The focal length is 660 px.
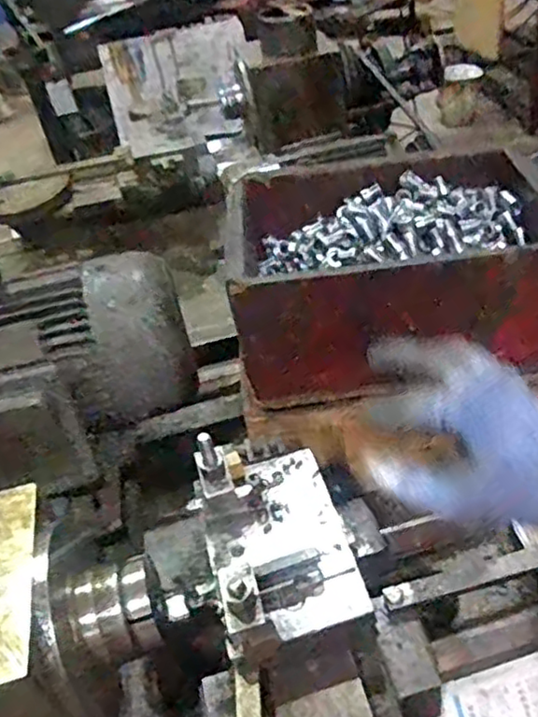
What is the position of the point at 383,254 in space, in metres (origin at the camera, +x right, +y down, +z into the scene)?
(0.123, -0.110, 0.709)

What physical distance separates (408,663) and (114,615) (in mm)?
229

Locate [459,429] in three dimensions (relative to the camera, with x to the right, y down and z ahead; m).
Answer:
(0.105, 0.039, 0.356)

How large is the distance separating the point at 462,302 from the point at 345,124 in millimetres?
770

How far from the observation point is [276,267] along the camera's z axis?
0.771 metres

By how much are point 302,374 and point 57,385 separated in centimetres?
25.0

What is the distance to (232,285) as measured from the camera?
623 mm

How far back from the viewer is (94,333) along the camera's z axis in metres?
0.719

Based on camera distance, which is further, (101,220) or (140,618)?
(101,220)

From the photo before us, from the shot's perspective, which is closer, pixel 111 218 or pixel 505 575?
pixel 505 575

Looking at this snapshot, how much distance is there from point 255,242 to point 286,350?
17.7 cm

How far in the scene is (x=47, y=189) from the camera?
1390mm

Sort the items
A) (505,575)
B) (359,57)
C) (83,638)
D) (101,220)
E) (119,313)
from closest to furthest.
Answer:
1. (83,638)
2. (505,575)
3. (119,313)
4. (359,57)
5. (101,220)

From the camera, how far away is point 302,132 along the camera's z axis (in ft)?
4.376

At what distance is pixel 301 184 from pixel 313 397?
268 mm

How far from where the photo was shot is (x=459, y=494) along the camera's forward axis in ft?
1.160

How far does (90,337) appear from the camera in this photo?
2.371ft

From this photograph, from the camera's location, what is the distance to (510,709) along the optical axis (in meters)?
0.564

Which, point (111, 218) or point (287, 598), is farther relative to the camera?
point (111, 218)

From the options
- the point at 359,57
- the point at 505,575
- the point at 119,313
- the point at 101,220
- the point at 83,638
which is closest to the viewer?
the point at 83,638

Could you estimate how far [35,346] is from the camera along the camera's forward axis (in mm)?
712

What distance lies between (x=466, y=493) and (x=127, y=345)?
1.545 feet

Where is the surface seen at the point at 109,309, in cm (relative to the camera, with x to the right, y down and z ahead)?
(-16.9, -5.1, 73.1)
